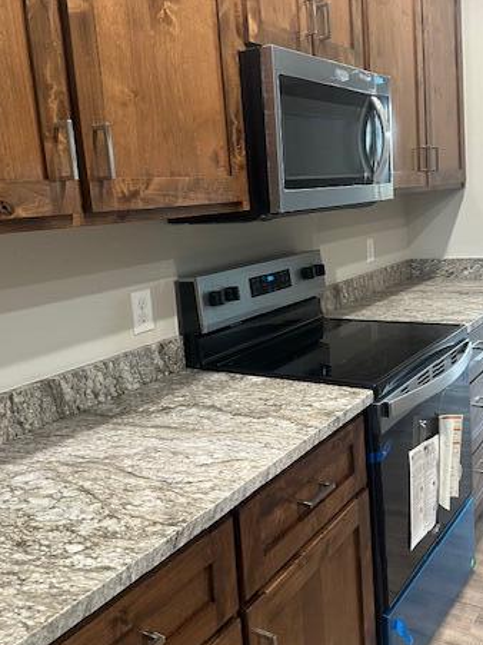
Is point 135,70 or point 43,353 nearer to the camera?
point 135,70

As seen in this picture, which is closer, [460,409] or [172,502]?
[172,502]

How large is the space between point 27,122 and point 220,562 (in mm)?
790

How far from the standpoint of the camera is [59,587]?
831mm

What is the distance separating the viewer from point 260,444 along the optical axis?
1257mm

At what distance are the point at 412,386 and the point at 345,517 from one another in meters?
0.41

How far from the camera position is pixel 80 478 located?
1.16m

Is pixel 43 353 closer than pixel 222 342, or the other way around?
pixel 43 353

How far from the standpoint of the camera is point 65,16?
3.60 ft

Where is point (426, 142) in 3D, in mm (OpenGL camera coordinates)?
(777, 756, -2651)

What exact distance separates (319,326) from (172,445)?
1101mm

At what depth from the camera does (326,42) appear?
1843 millimetres

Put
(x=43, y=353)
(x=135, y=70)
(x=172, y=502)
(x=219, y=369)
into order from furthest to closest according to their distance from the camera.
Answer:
(x=219, y=369) → (x=43, y=353) → (x=135, y=70) → (x=172, y=502)

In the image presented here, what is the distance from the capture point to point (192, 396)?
1.58 metres

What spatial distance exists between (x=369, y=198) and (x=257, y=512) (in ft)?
3.86

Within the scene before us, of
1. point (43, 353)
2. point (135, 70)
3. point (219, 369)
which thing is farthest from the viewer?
point (219, 369)

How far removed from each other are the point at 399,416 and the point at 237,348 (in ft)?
1.77

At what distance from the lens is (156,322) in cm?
177

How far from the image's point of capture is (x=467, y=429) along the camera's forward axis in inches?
82.6

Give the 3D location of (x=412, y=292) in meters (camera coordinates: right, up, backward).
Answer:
(0.76, 0.13, -2.85)

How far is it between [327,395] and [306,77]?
816 millimetres

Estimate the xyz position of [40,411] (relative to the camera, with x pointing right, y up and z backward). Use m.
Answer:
(-0.44, -0.19, -1.45)

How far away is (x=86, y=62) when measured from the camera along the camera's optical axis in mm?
1134
